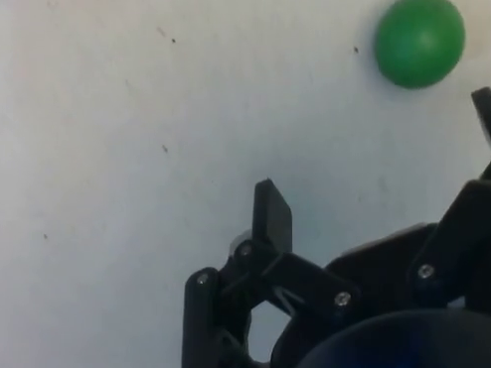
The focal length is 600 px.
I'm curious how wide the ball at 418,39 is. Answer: 4.2 cm
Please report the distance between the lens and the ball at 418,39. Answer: 27.5 cm
